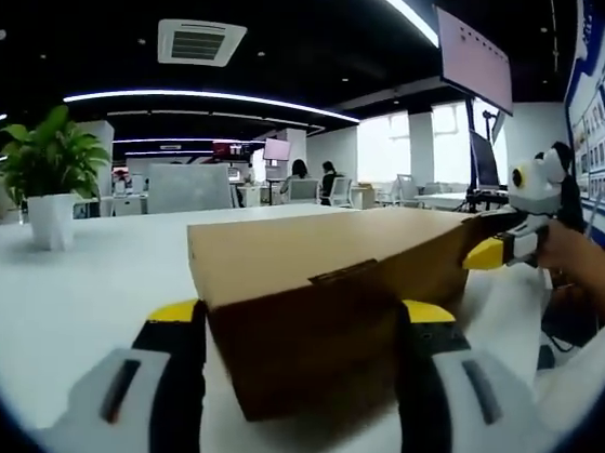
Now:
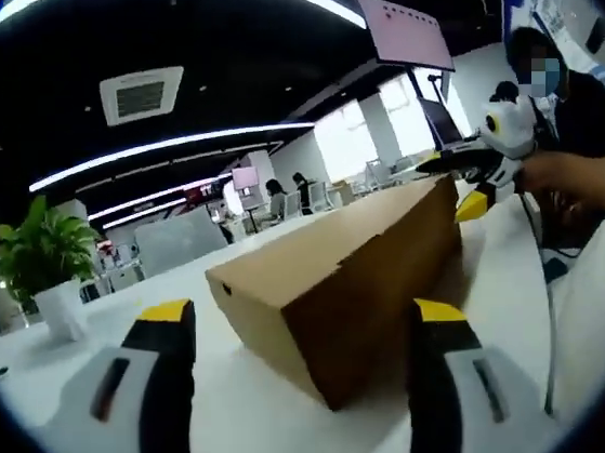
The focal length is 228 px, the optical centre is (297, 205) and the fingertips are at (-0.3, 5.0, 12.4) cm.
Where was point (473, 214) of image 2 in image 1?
[485, 263]
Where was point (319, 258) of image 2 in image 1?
[300, 260]
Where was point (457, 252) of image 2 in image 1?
[457, 299]
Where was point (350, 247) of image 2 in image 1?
[337, 262]
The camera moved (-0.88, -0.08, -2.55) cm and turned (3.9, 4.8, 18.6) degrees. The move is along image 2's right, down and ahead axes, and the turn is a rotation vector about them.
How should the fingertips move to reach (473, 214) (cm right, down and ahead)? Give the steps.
In image 1: (485, 263)
Lens distortion: too large to triangulate
Depth by eye ≈ 19.9 cm
Right of the camera ≈ 19.7 cm
Down from the camera ≈ 1.1 cm
Offset = (right, down, depth) − fingertips = (19.7, 1.1, 19.9) − (-0.3, 5.0, 12.4) = (20.0, -3.9, 7.5) cm
Is that point where the fingertips would close? no
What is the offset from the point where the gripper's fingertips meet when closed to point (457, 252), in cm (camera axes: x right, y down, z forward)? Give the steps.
In image 1: (457, 299)
Lens distortion: too large to triangulate
Depth by eye ≈ 23.8 cm
Right of the camera ≈ 20.8 cm
Down from the camera ≈ 6.2 cm
Offset = (right, down, depth) − fingertips = (20.8, 6.2, 23.8) − (-0.3, 5.0, 12.4) = (21.1, 1.2, 11.4) cm
Is that point where the fingertips would close? no
